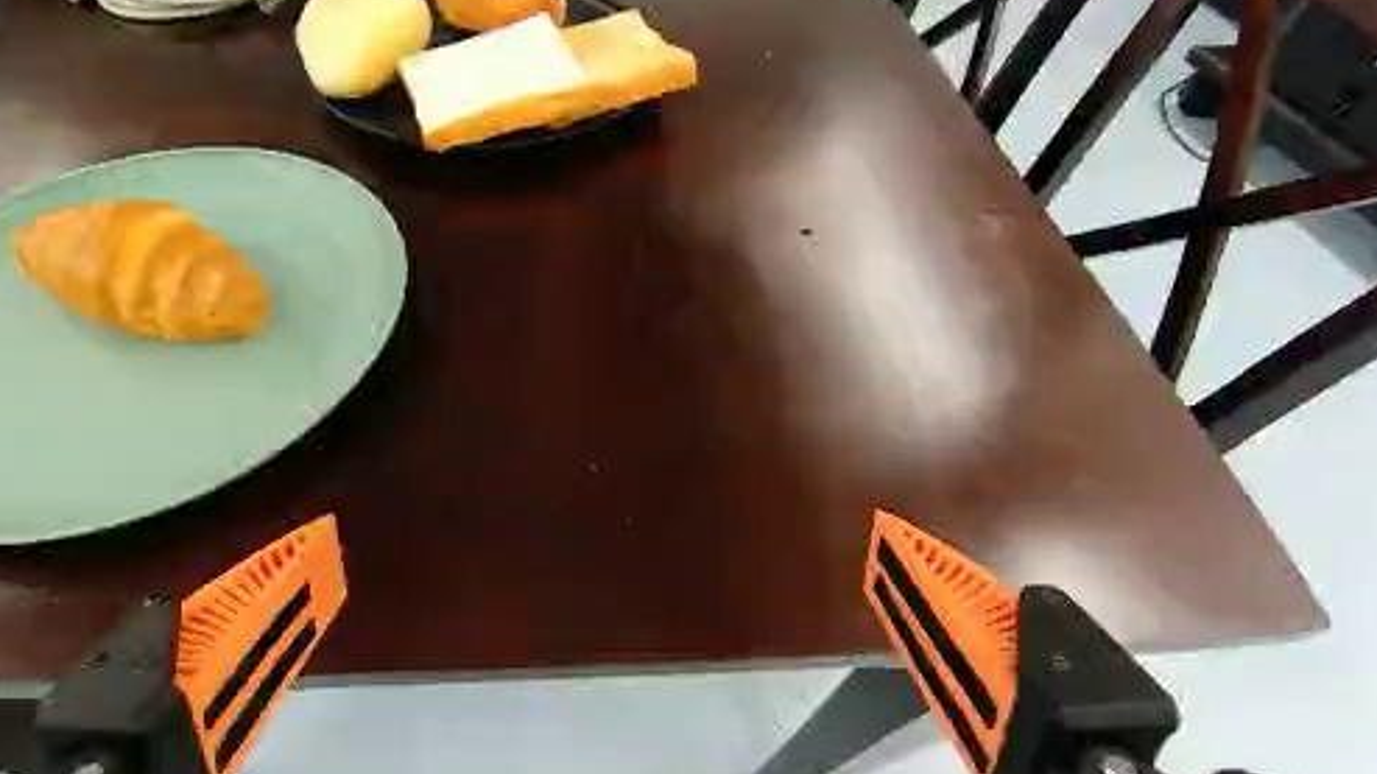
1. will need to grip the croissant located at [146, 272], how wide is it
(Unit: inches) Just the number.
2.6
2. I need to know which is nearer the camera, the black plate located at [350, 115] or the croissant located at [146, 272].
croissant
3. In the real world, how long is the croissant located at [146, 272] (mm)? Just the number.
111
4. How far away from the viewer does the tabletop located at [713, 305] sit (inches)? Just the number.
13.9
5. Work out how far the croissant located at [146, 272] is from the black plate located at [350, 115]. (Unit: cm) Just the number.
19.4
